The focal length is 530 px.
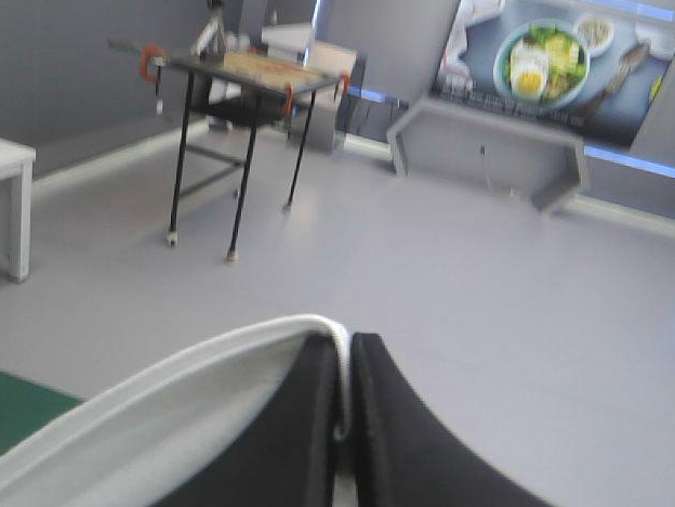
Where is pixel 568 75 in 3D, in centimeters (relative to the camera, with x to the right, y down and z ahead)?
(111.2, -85.9, 256.8)

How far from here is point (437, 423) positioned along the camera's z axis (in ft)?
0.274

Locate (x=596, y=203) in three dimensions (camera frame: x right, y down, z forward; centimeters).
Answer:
(134.9, -26.4, 280.6)

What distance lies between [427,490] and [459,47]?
2858 mm

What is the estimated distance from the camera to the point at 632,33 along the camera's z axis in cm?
246.6

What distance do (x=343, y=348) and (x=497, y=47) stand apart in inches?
110.37

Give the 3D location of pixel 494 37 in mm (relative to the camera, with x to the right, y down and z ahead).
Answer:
(768, -1055, 2591)

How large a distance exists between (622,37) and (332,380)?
2.913 metres

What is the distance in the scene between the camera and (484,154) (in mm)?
2812

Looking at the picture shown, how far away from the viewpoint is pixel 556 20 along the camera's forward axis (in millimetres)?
2505

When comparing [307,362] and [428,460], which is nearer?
[428,460]

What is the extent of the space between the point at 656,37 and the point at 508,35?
2.136ft

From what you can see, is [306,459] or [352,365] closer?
[306,459]

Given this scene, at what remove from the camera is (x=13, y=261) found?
60.46 inches

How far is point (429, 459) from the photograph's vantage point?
73 mm

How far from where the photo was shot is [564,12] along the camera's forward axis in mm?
2490

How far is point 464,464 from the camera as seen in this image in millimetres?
72

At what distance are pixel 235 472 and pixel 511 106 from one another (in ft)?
9.364

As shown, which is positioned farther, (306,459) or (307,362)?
(307,362)

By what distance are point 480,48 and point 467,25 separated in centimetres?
12.8

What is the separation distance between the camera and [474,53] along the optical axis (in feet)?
8.654
